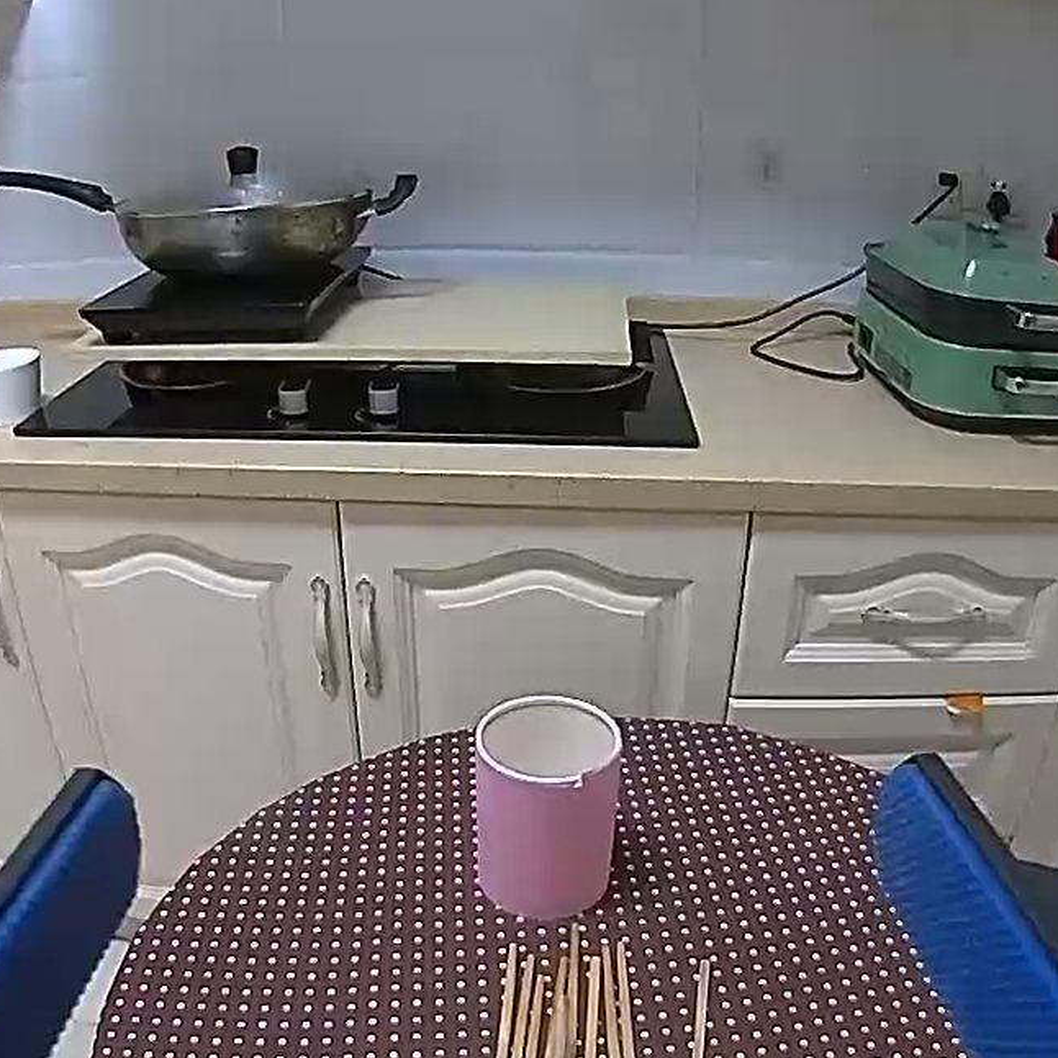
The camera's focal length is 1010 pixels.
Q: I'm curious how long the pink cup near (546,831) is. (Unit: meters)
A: 0.136 meters
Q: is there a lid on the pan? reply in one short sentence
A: yes, the pan has a lid with a dark knob on it.
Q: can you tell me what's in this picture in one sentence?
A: it's a kitchen with a lidded pan and a green appliance on the counter, and a round dotted table in front holding a pink container and some thin wooden sticks.
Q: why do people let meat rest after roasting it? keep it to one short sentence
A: resting helps the meat hold on to its juices when you cut it.
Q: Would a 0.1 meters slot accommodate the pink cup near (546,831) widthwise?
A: Yes
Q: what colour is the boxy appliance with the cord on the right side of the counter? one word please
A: green
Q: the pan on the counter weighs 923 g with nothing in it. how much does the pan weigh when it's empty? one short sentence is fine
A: the pan weighs 923 g when it's empty.
